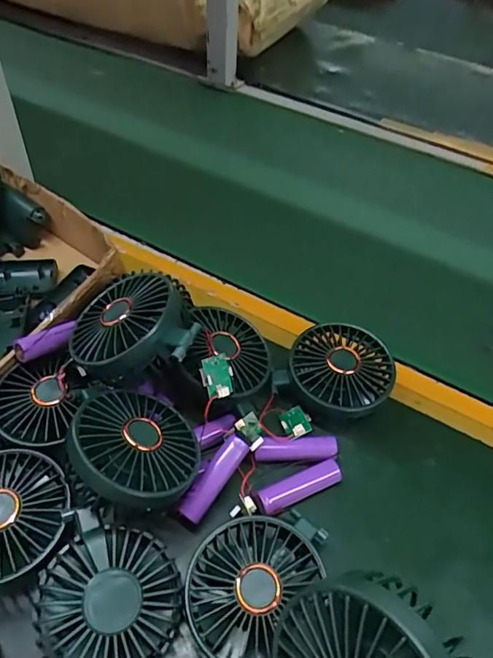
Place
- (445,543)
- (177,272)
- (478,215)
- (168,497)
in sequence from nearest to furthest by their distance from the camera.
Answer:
(168,497) → (445,543) → (177,272) → (478,215)

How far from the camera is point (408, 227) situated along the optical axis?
2.135 feet

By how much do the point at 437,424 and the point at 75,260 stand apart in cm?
38.2

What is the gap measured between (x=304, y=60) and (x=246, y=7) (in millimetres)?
214

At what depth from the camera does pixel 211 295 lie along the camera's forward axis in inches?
19.66

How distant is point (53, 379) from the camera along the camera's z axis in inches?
14.68

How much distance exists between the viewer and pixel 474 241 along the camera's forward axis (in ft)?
2.104

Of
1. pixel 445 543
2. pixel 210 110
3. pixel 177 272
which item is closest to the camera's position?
pixel 445 543

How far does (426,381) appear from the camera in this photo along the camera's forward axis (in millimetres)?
438

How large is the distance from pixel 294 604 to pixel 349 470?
0.178m

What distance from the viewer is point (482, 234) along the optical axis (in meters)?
0.642

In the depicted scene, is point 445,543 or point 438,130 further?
point 438,130

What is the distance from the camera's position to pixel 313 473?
37.1cm

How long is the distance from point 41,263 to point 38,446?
0.213 meters

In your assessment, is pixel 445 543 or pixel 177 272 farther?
pixel 177 272

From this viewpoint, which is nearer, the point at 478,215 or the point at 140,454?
the point at 140,454

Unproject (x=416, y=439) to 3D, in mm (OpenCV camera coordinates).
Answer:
(144, 94, 411)

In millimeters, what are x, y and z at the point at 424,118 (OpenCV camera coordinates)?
(283, -334, 770)

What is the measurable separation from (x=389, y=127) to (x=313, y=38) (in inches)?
15.78

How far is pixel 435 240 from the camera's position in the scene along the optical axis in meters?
0.650

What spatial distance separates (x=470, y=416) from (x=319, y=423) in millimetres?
136

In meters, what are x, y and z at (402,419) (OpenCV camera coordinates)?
(0.136, 0.079, 0.422)

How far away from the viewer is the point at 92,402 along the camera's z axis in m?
0.326
